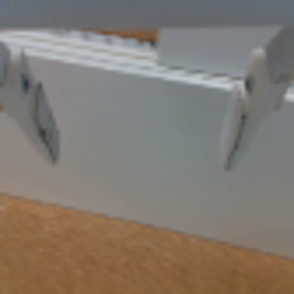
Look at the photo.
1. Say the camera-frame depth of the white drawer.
~45.2 centimetres
